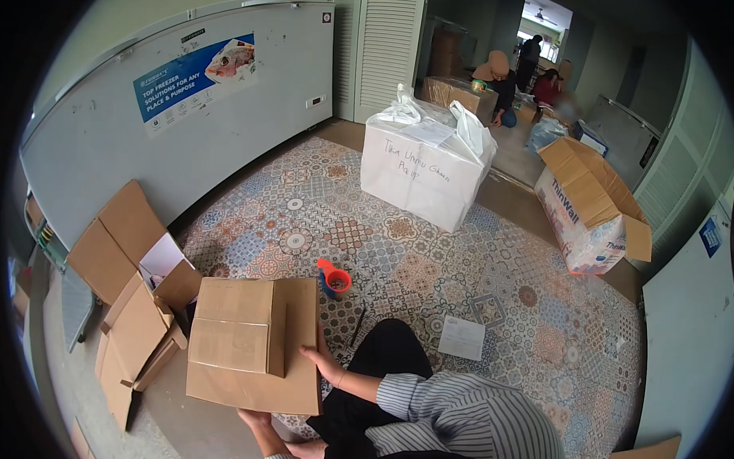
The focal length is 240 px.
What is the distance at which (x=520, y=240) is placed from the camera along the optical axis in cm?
99.3

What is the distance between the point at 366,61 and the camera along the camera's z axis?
1.27m

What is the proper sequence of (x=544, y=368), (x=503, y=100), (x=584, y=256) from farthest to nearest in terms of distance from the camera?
(x=503, y=100), (x=584, y=256), (x=544, y=368)

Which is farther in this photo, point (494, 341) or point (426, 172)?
point (426, 172)

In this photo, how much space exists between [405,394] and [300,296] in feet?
0.98

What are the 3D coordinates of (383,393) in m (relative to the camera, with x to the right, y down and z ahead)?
(0.026, 0.302, 0.375)

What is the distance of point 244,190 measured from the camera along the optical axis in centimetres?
111.8

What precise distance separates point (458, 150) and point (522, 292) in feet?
1.99

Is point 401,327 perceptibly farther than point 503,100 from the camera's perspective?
No

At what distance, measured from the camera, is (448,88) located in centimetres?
144.9

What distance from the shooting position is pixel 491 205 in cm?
115.1

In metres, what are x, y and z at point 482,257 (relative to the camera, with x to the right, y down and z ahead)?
(0.470, 0.112, 0.911)

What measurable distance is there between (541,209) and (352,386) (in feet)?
4.40

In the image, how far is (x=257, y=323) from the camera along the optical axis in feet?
1.23

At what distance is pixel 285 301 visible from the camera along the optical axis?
0.50m

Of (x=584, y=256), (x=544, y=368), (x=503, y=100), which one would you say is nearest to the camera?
(x=544, y=368)

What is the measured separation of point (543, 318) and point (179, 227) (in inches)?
64.37

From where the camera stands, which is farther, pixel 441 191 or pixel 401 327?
pixel 441 191

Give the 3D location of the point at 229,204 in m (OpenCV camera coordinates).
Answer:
(-0.675, -0.130, 1.057)

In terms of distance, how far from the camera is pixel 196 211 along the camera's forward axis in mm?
979

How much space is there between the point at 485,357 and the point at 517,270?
42.2 centimetres

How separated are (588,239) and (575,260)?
0.14 meters

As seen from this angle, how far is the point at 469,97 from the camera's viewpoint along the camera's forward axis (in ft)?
4.44
